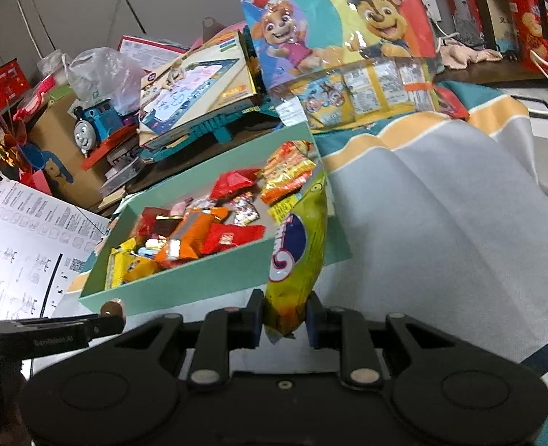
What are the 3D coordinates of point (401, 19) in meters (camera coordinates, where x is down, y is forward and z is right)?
(-0.353, 0.331, 0.213)

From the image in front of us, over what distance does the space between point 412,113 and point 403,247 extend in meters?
0.253

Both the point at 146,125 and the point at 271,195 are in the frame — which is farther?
the point at 146,125

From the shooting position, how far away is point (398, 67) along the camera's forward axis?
361 mm

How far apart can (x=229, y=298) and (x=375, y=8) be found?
0.500 metres

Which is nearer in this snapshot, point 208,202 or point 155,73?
point 208,202

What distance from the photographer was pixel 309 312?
0.106m

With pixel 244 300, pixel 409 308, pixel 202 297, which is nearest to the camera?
pixel 409 308

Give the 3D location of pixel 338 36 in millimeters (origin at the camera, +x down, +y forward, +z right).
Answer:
(-314, 368, 105)

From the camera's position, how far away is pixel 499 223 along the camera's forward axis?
20.0 cm

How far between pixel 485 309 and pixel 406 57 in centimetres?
39.9

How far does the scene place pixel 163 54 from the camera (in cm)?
71.9

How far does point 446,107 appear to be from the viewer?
37.0 cm

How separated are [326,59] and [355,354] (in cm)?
45.8

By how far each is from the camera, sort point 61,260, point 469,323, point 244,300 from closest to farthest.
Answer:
point 469,323
point 244,300
point 61,260

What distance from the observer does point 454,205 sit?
0.788 ft

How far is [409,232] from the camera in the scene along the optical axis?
0.244 m

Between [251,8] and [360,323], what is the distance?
23.59 inches

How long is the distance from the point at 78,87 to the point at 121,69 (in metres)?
0.198

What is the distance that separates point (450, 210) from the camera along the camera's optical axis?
23.8 cm

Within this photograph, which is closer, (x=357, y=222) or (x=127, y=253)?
(x=357, y=222)

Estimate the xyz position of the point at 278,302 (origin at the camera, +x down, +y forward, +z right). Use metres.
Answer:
(0.035, 0.116, 0.002)

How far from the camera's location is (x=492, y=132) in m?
0.329
